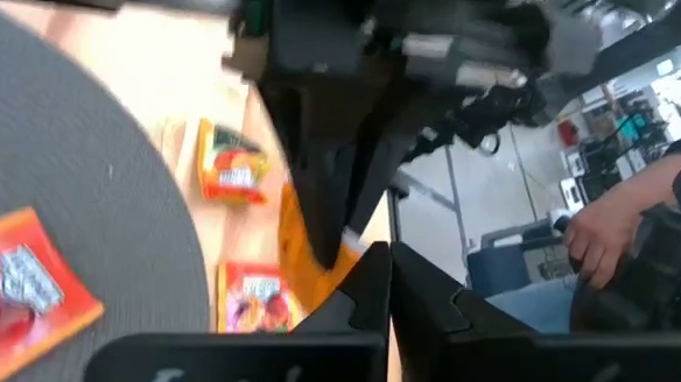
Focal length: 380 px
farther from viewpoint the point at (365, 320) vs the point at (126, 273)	the point at (126, 273)
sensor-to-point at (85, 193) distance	221 mm
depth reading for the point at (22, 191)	201 mm
